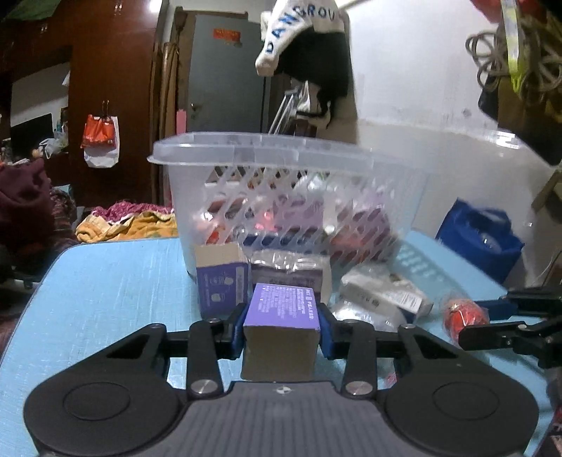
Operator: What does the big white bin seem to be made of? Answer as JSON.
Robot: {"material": "plastic"}
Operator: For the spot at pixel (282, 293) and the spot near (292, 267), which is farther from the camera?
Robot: Farther: the spot near (292, 267)
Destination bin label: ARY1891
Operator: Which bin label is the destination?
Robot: ARY1891
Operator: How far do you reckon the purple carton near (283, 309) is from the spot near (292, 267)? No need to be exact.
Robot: I get 8 cm.
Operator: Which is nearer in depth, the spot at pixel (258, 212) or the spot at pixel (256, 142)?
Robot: The spot at pixel (258, 212) is nearer.
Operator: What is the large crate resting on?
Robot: A blue tabletop.
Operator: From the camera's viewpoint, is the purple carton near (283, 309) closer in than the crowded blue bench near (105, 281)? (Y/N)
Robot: Y.
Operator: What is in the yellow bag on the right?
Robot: The bag on the right is blue, not yellow.
